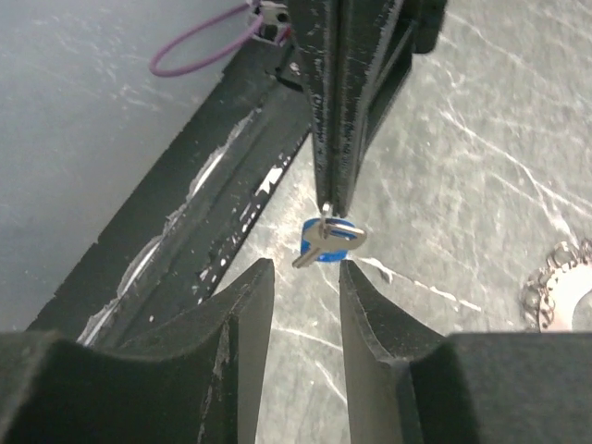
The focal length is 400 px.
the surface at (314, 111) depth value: 0.136 meters
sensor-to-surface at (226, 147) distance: 0.413 meters
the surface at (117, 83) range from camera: 0.461 meters
